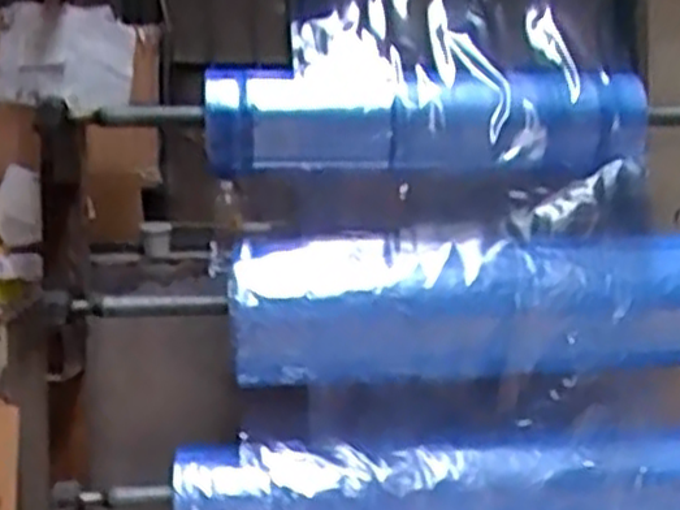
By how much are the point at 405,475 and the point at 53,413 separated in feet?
2.383

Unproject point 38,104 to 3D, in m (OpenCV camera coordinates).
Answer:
(-0.605, -0.302, 1.820)

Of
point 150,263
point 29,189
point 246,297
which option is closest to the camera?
point 246,297

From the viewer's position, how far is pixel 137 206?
2292 millimetres

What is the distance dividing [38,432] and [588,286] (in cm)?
116.0

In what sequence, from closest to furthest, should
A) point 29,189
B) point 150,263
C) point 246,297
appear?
point 246,297, point 29,189, point 150,263

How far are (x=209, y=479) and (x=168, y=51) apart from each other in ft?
3.588

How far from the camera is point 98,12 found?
1898 millimetres

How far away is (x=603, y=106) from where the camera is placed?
176.9 centimetres

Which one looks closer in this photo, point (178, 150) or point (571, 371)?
point (571, 371)

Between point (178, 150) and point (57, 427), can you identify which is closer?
point (57, 427)

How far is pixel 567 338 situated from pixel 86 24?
1.176 metres

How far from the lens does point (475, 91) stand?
69.34 inches

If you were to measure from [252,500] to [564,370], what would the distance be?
673 mm

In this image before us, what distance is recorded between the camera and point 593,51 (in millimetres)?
1856

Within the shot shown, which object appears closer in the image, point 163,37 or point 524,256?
point 524,256

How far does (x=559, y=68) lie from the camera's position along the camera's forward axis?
5.920ft

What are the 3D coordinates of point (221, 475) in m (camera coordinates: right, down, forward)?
(-0.236, 0.441, 1.797)

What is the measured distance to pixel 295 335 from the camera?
1616 millimetres

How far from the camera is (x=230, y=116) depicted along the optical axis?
1716mm

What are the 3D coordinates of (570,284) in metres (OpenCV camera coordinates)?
(0.468, 0.059, 1.790)

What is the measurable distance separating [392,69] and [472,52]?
0.711 feet

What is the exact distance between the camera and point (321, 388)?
174.4 centimetres
